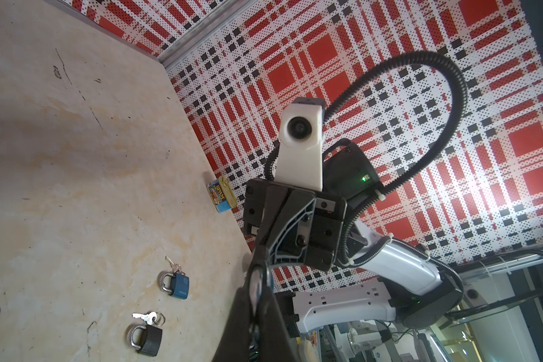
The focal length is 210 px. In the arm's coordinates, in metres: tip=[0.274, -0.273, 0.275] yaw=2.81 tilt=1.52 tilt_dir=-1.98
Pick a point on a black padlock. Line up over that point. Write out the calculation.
Black padlock: at (150, 339)
Going straight down, the gripper lands: below the image
Gap right in the image ≈ 0.131 m
Gap up in the image ≈ 0.089 m
Image right, in the arm's axes = (cos(yaw), sin(yaw)) = (cos(2.81), sin(2.81)) = (-0.946, 0.326)
Image up, in the arm's axes = (-sin(yaw), cos(yaw)) = (-0.326, -0.946)
Move = gap right · image right + gap up · image up = 0.131 · (-0.946, 0.326) + 0.089 · (-0.326, -0.946) = (-0.153, -0.041) m
Target = tip + move = (0.274, -0.273) + (-0.153, -0.041) = (0.121, -0.314) m
Length of the move = √((-0.153)² + (-0.041)²) = 0.158 m
Lined up before moving (within 0.02 m)? 0.158 ≥ 0.02, so no
